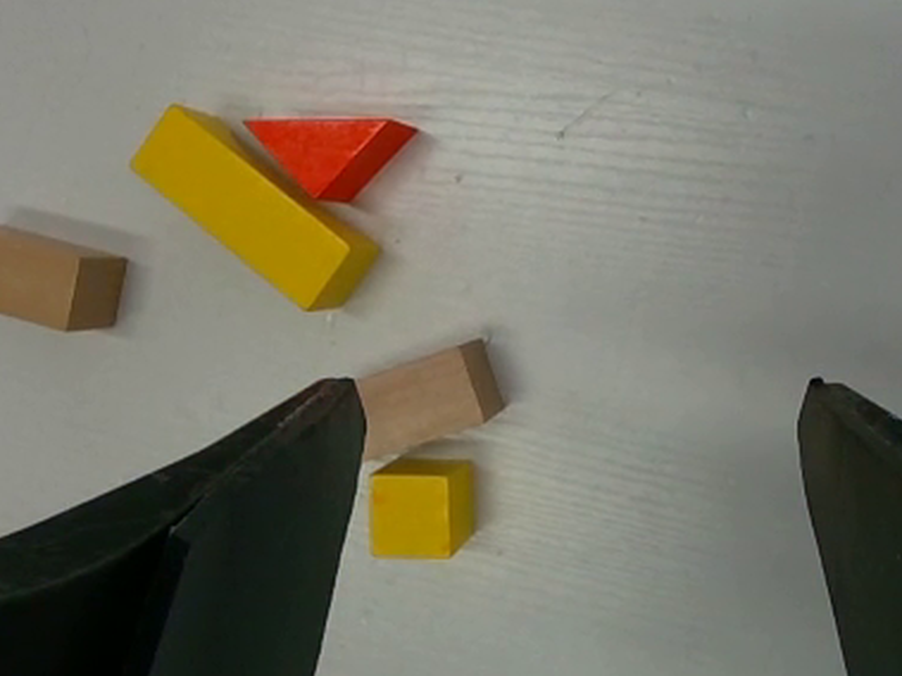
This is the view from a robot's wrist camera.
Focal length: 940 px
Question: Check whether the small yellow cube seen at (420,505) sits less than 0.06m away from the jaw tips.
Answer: nope

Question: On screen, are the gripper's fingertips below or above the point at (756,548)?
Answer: above

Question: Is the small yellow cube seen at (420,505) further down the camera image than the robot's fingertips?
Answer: yep

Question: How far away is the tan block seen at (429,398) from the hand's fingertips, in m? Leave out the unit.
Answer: 0.135

